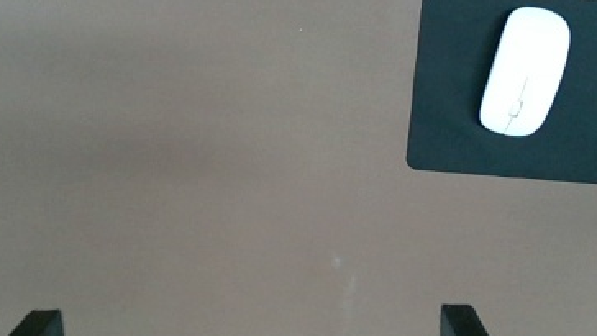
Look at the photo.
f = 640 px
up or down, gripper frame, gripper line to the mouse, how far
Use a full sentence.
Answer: In end-effector coordinates, the vertical delta from the gripper's pointing axis to the mouse is 0.042 meters up.
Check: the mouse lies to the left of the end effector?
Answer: no
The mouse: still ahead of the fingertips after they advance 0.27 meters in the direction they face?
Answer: yes
